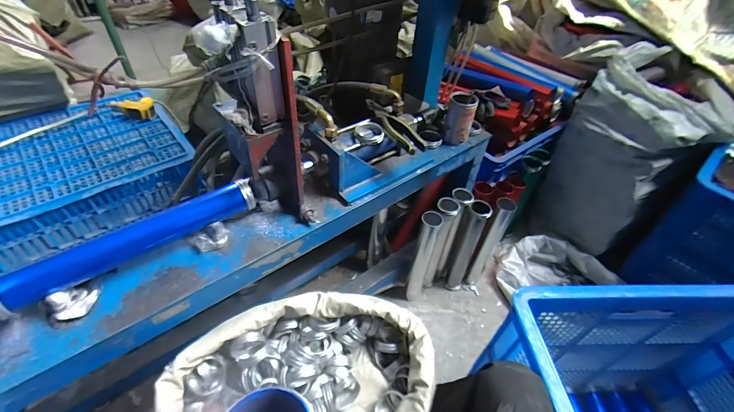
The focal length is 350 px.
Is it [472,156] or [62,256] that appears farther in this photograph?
[472,156]

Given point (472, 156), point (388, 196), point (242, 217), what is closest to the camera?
point (242, 217)

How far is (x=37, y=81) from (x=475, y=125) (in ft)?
3.918

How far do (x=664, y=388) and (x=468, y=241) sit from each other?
0.557 metres

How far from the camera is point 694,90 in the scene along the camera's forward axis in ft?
3.387

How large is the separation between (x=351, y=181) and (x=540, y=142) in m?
0.690

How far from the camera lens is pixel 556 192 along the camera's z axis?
1182mm

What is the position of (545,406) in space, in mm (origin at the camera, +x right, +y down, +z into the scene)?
(237, 268, 468)

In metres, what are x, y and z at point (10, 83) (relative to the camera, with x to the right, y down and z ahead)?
(-0.930, -0.320, 0.917)

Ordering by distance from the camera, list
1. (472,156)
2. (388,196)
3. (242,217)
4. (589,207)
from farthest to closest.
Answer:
(589,207)
(472,156)
(388,196)
(242,217)

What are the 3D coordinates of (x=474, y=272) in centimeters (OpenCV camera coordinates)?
(34.4, 21.3, 112.8)

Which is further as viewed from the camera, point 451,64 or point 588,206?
point 588,206

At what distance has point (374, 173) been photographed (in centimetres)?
74.4

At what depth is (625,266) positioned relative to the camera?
1058 millimetres

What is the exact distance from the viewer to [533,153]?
3.497 ft

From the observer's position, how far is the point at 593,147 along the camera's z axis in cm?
104.8

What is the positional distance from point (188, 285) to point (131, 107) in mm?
744

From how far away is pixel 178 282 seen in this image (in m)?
0.548

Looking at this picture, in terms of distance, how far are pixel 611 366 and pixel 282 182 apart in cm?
91.3

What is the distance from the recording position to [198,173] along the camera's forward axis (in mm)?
847

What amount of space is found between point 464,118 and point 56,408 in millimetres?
1082

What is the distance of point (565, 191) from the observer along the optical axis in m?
1.157

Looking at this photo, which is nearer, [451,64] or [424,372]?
[424,372]
